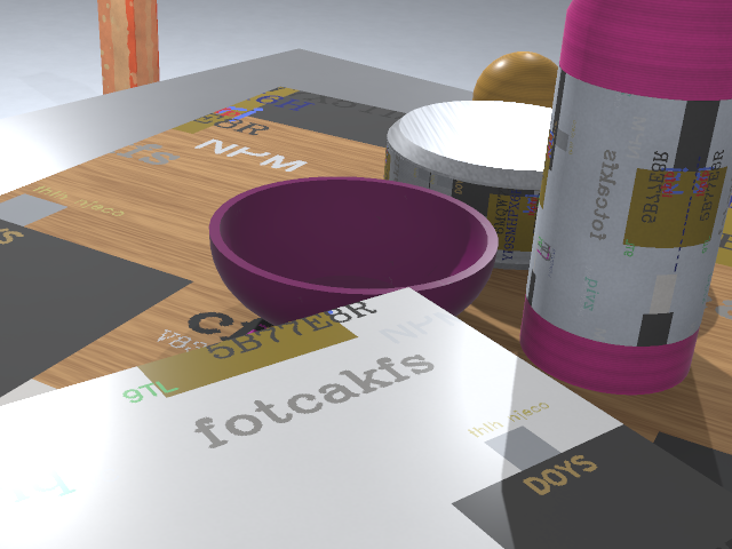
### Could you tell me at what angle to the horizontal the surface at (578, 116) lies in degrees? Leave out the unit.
90

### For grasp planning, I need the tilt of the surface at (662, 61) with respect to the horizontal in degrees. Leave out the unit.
90

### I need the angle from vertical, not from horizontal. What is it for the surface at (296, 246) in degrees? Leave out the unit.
48

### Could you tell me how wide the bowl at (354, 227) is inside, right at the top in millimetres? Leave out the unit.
76

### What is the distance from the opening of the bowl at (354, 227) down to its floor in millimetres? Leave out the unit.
25

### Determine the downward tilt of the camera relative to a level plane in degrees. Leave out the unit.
26

